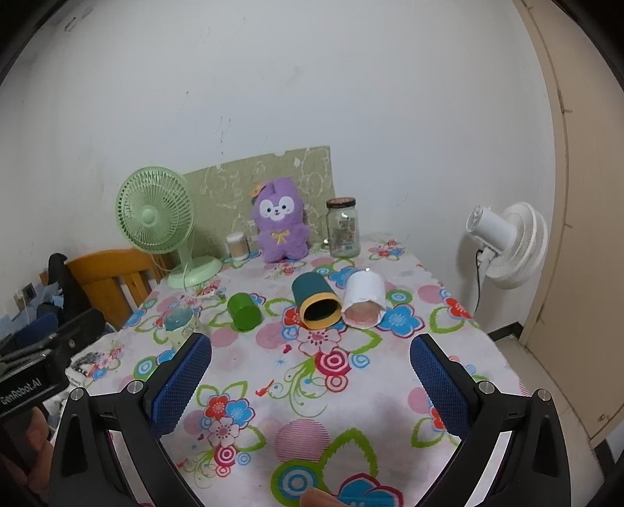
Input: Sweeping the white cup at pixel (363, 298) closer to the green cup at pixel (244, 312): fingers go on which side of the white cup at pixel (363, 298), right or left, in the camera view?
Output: right
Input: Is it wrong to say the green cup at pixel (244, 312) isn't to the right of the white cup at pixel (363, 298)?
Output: no
